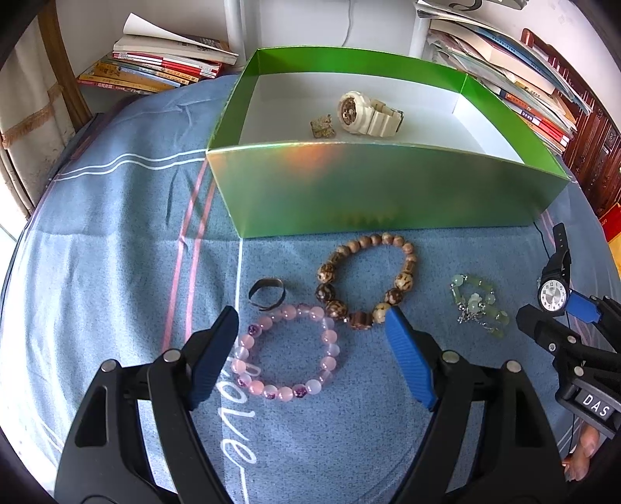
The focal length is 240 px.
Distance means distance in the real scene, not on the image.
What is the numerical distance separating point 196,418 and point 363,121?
252 millimetres

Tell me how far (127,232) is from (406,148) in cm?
20.3

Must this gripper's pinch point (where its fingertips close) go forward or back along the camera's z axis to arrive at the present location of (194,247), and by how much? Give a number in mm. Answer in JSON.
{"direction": "forward", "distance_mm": 19}

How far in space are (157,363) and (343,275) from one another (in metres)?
0.111

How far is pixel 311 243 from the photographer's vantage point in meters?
0.153

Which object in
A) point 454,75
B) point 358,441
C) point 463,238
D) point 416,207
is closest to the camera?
point 358,441

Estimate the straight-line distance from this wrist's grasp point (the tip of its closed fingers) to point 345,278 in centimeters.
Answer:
2.9

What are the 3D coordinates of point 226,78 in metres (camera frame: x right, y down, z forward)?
(-0.130, -0.261, 0.289)

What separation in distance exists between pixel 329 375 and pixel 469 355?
0.090 m

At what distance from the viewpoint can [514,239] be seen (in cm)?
15.8

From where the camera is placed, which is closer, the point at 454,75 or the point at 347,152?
the point at 347,152

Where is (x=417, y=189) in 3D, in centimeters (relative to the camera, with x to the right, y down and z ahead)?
(5.9, -3.1, 12.0)

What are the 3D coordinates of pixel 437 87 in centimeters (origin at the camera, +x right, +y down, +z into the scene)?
(16.7, -20.8, 22.9)

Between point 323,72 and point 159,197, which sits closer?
point 159,197

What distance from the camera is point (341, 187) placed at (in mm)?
117

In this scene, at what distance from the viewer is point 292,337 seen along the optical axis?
124mm

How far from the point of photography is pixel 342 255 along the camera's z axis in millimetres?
143

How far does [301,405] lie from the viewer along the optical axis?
10.5 centimetres

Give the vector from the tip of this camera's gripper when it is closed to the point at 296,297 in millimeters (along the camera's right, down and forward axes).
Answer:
(-8, -5, 5)

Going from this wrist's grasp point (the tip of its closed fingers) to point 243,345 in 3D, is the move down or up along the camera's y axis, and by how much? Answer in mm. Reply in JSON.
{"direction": "down", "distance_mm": 19}

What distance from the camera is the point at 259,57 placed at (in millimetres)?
197

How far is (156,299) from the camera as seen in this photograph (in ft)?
0.425

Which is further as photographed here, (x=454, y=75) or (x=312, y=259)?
(x=454, y=75)

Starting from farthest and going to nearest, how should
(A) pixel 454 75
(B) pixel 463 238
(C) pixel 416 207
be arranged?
(A) pixel 454 75, (B) pixel 463 238, (C) pixel 416 207

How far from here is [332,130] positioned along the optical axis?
20.8cm

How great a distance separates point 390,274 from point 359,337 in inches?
1.77

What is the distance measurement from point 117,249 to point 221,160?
13.1 centimetres
